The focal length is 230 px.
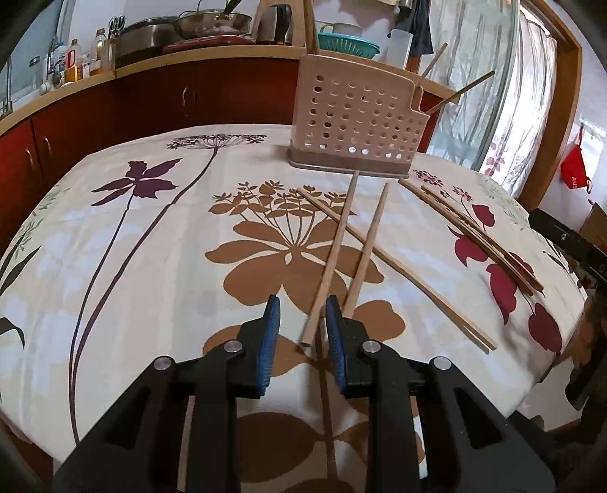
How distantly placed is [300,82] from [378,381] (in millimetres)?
278

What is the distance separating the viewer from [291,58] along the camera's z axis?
465 mm

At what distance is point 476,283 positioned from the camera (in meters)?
0.177

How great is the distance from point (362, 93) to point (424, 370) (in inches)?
10.66

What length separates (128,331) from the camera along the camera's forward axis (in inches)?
4.21

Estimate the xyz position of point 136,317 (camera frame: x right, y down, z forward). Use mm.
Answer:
(-106, 46, 115)

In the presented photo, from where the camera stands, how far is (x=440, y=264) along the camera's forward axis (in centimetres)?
18.9

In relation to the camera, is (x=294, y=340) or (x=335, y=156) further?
(x=335, y=156)

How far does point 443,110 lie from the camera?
3.530 feet

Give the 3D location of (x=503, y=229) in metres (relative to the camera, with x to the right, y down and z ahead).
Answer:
(0.325, -0.025, 0.273)

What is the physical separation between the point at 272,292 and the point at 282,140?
11.83 inches

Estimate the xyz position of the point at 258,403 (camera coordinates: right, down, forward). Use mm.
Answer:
(-23, 80, 96)

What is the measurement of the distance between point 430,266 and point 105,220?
316 millimetres

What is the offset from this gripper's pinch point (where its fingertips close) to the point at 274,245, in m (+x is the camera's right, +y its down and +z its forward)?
(-0.022, -0.034, 0.049)

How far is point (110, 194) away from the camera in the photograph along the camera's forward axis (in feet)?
0.666

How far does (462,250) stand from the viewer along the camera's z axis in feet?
0.696

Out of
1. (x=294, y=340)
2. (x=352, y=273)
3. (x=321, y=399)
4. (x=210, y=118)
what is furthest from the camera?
(x=210, y=118)

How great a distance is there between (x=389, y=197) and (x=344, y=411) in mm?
237

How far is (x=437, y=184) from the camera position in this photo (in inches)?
13.17

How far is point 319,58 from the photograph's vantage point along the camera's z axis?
19.2cm

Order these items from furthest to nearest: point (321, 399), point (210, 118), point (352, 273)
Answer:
point (210, 118)
point (352, 273)
point (321, 399)

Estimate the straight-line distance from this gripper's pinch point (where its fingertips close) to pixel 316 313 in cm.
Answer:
1.3

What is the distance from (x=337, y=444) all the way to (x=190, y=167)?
0.309m

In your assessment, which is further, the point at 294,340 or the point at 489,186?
the point at 489,186

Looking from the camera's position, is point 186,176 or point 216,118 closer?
point 186,176

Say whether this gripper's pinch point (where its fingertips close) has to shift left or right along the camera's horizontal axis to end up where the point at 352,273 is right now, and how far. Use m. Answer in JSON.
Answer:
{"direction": "right", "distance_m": 0.036}

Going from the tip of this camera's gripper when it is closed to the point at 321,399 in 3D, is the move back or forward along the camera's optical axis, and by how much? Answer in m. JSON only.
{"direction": "back", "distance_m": 0.028}
